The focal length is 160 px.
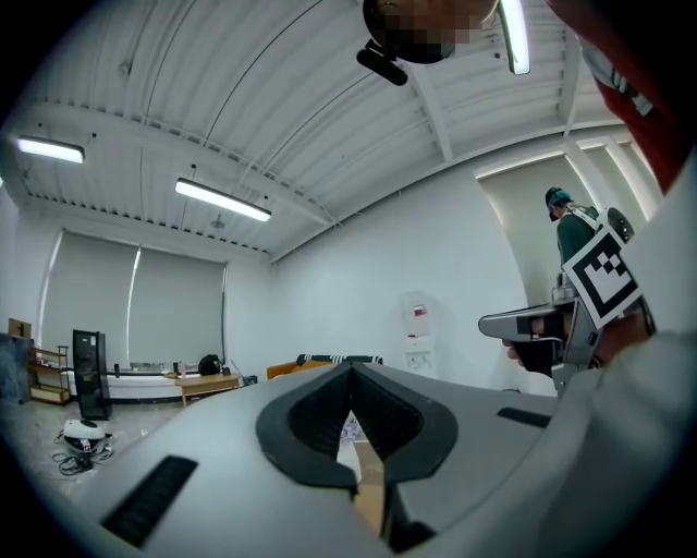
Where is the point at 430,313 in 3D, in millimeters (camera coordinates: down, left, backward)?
(310, -801, -1512)

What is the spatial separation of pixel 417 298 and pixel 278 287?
301.2 cm

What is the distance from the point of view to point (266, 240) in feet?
11.139

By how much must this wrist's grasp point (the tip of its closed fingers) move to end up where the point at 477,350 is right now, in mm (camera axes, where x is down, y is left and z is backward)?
(633, -1273, -1223)

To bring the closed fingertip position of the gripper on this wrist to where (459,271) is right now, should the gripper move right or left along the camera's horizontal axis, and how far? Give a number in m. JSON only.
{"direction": "right", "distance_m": 1.140}

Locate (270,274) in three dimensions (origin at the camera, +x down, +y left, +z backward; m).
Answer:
(-0.175, 1.764, -3.474)

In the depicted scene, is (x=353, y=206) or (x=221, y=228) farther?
(x=221, y=228)

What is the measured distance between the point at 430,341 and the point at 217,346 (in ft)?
11.323

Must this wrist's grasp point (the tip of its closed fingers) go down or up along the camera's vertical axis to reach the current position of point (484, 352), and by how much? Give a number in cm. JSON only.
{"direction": "down", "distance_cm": 64.8}

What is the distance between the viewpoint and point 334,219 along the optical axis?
249.7 centimetres

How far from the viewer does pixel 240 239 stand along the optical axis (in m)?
2.953

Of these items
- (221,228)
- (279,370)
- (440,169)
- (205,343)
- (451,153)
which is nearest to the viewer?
(451,153)

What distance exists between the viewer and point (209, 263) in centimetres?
257.8

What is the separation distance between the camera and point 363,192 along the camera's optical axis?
219.7cm

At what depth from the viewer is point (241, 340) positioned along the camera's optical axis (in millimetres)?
2772

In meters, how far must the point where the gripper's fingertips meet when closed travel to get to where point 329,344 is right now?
2.551

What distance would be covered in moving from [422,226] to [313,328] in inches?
89.49

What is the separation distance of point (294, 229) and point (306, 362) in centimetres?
246.8

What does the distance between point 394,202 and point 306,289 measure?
2.041 m

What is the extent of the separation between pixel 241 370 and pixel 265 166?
3453 mm

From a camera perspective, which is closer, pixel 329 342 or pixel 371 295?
pixel 371 295

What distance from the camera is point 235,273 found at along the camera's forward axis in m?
2.900

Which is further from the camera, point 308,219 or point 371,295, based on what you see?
point 308,219

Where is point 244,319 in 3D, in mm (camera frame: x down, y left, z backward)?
(752, 2075, -2895)

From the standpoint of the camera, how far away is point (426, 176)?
170.8 centimetres

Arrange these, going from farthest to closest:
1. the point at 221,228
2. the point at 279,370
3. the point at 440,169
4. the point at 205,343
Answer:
the point at 221,228 → the point at 205,343 → the point at 279,370 → the point at 440,169

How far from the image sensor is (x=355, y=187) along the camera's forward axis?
2227 millimetres
